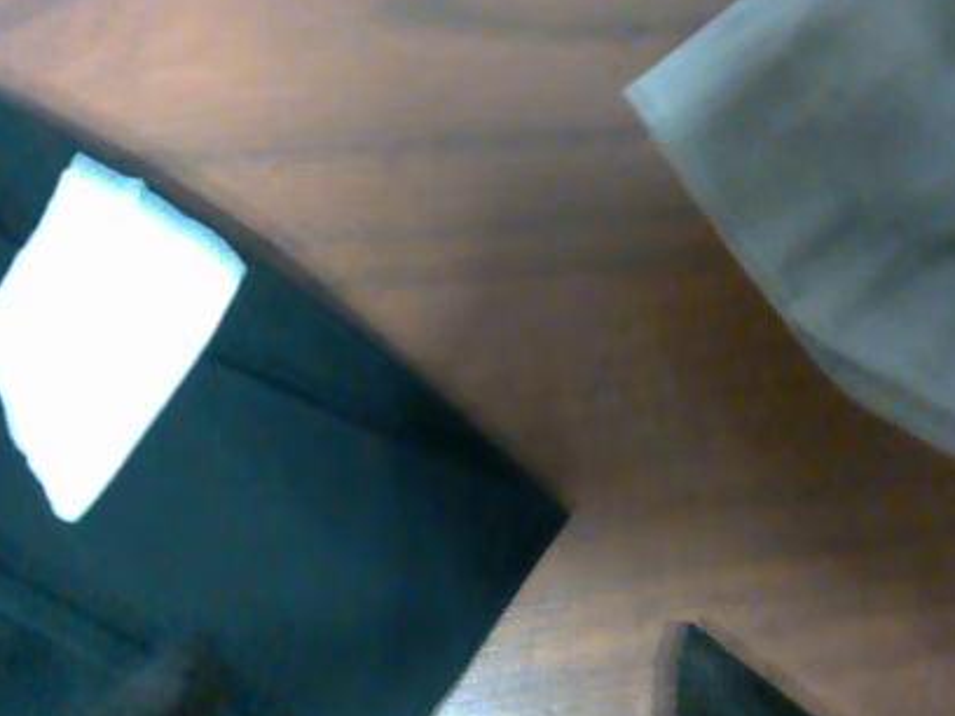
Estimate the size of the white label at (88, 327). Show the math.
Real span ≈ 5.9 cm
Endpoints: (14, 440), (170, 206)
Span in pixels = √((170 − 14)² + (440 − 206)²) = 281 px
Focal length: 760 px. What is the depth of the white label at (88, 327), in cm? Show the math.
Distance = focal length × real span / span in pixels = 760 × 5.9 / 281 = 16.0 cm
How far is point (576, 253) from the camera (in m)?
0.154
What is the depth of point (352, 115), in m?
0.162
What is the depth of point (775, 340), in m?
0.148
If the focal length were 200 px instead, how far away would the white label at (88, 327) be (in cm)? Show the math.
Distance = focal length × real span / span in pixels = 200 × 5.9 / 281 = 4.2 cm
